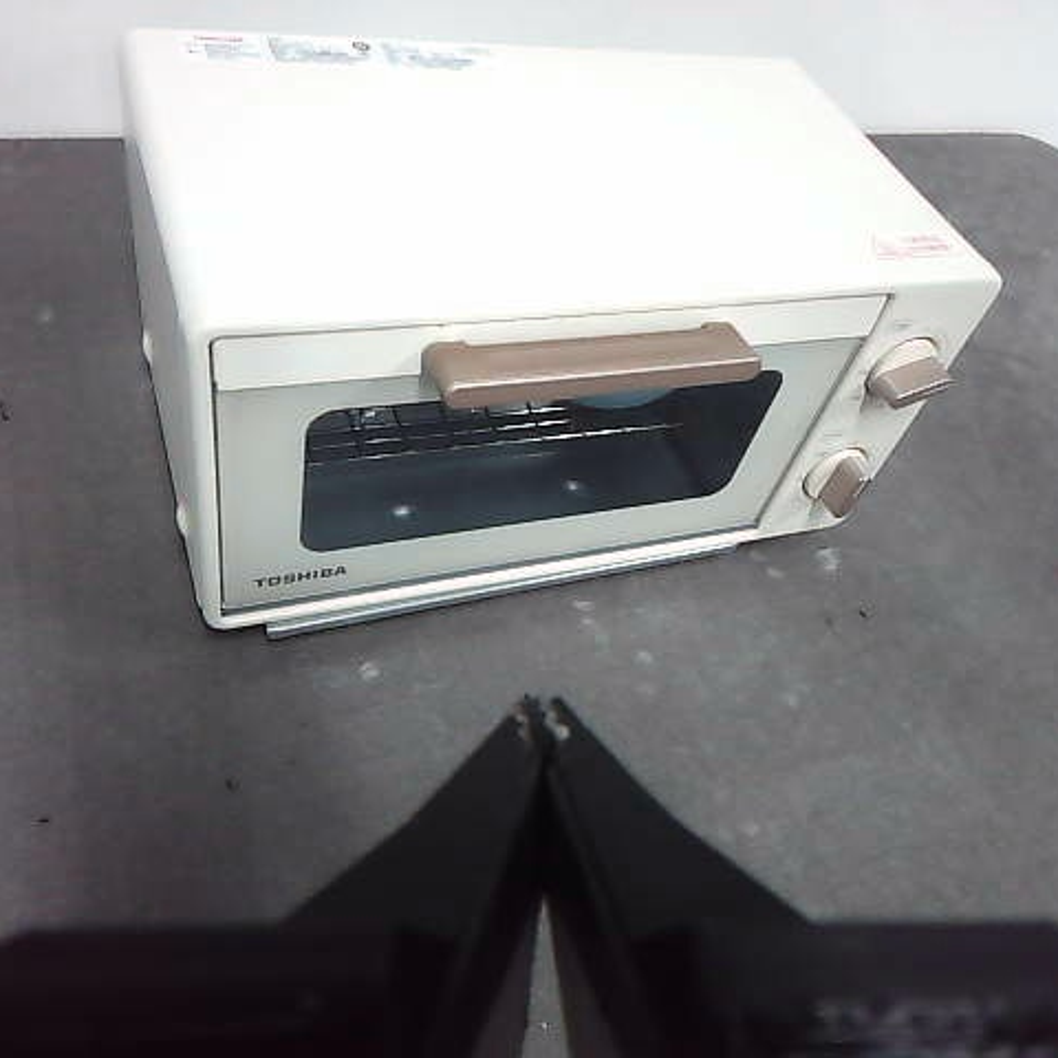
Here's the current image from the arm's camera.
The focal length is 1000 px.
Prompt: How long is the long bar handle, as best you can tell? [mm]
Response: approximately 138 millimetres

